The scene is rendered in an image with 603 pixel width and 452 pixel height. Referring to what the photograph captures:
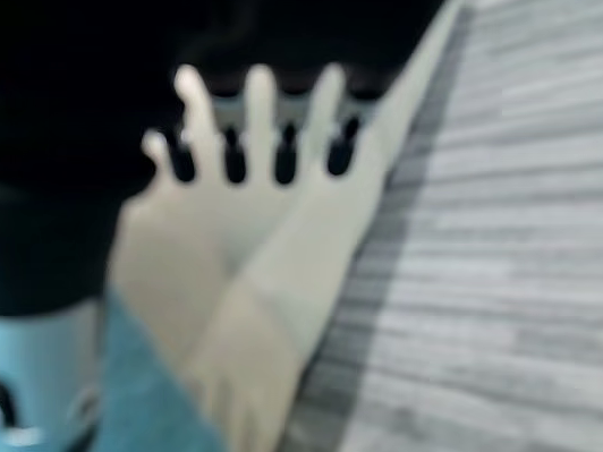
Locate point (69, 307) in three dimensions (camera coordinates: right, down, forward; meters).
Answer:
(-0.058, 0.020, 0.084)

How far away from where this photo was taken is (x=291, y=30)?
0.07 m

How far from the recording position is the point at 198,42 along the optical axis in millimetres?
67

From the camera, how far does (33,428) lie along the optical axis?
109 mm

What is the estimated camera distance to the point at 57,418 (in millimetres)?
113

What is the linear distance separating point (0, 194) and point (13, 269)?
0.061 ft

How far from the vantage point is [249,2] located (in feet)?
0.22

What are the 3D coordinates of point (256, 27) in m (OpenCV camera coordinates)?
(-0.009, -0.038, 0.071)

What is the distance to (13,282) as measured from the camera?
0.239 ft

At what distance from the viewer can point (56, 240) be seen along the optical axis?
7.2 cm

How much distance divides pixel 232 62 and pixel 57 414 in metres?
0.12

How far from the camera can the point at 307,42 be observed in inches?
2.99

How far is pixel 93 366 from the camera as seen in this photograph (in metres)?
0.12

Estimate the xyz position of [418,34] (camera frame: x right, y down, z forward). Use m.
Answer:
(0.025, -0.040, 0.081)
